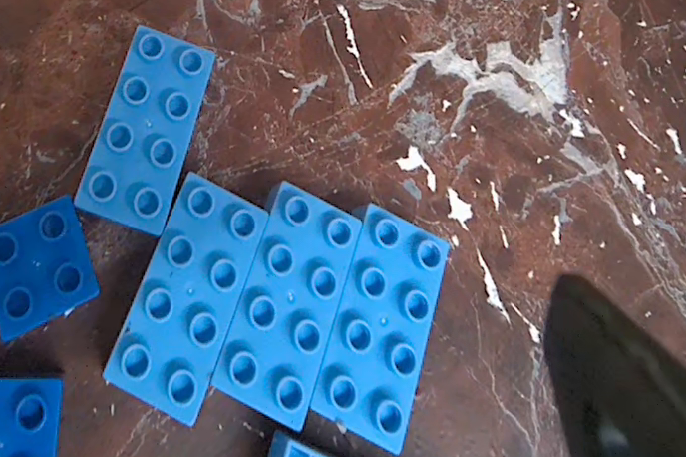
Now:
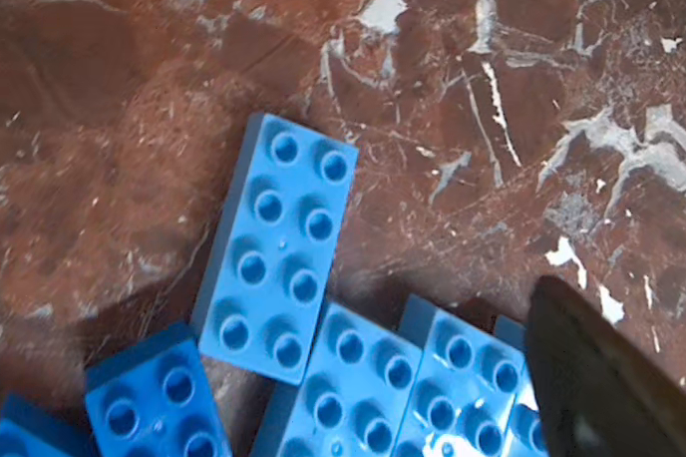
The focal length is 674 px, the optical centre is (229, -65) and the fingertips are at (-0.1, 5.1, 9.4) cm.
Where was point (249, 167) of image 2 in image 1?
[123, 66]
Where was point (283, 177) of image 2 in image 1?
[148, 69]
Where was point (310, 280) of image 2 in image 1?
[169, 148]
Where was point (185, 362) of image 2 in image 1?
[59, 208]
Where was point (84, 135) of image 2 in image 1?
out of view
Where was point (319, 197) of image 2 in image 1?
[179, 86]
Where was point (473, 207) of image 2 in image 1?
[329, 119]
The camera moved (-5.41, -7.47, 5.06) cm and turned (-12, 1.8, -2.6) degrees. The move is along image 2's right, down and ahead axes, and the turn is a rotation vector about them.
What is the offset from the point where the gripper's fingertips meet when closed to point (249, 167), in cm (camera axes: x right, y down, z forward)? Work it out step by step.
Same point in image 1: (123, 66)
Lens distortion: small
With the camera's turn undone = (123, 66) rotated by (12, -1.8, 2.6) degrees = (101, -82)
Parallax in y = -82 − 167 = -249 px
Pixels from centre = -82 − (-65) = -17 px
Depth = (focal length × move down − pixels from centre × move ahead) ÷ parallax = (674 × (-7.47) − (-17) × 5.06) ÷ (-249) = (-5034.78 − (-86.02)) ÷ (-249) = -4948.76 ÷ (-249) = 19.9 cm
Right of the camera ≈ 0.6 cm
Down from the camera ≈ 6.4 cm
Offset = (right, down, depth) − fingertips = (0.6, 6.4, 19.9) − (-0.1, 5.1, 9.4) = (0.7, 1.3, 10.5) cm
If I closed now, would that point be between the fingertips? no
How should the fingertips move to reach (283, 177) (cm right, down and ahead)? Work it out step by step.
Same point in image 1: (148, 69)
Lens distortion: small
With the camera's turn undone = (148, 69) rotated by (12, -1.8, 2.6) degrees = (125, -78)
Parallax in y = -78 − 177 = -255 px
Pixels from centre = -78 − (-65) = -13 px
Depth = (focal length × move down − pixels from centre × move ahead) ÷ parallax = (674 × (-7.47) − (-13) × 5.06) ÷ (-255) = (-5034.78 − (-65.78)) ÷ (-255) = -4969 ÷ (-255) = 19.5 cm
Right of the camera ≈ 1.6 cm
Down from the camera ≈ 6.6 cm
Offset = (right, down, depth) − fingertips = (1.6, 6.6, 19.5) − (-0.1, 5.1, 9.4) = (1.7, 1.5, 10.1) cm
If I closed now, would that point be between the fingertips? no
